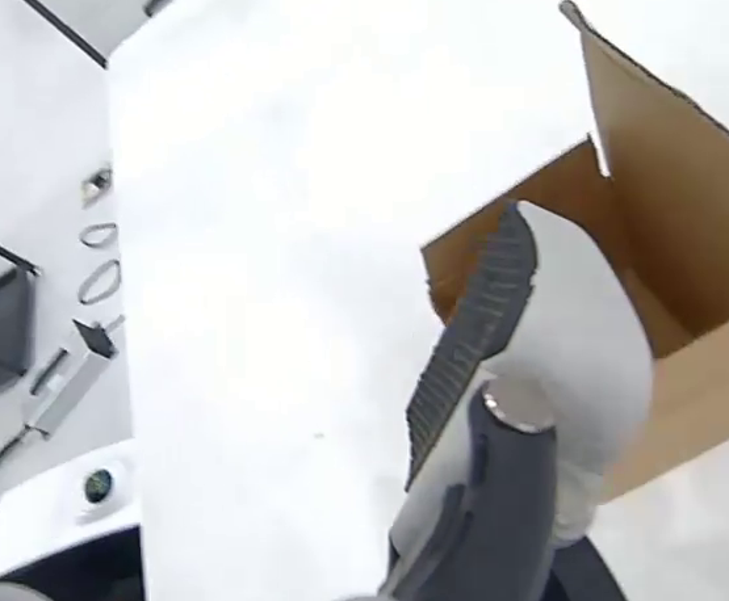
Give me the depth of the spot at (184, 353).
433 millimetres

What distance is the spot at (424, 9) from the camera at?
458 millimetres

Any idea how far the spot at (715, 341) is from the spot at (646, 50)?
230 millimetres

Give me the direct distance from the spot at (473, 197) to the spot at (424, 9).
169 millimetres

Please tell me the depth of the spot at (175, 580) as seen from the camera.
368 millimetres

Find the distance between the spot at (37, 314) and the spot at (175, 580).
1520 millimetres

